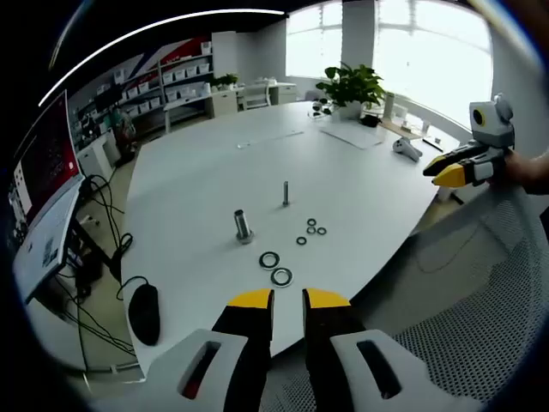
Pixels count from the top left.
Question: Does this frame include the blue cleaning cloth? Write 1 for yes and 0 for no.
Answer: 0

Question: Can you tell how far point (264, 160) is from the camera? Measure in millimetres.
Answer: 555

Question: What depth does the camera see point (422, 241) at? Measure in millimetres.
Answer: 301

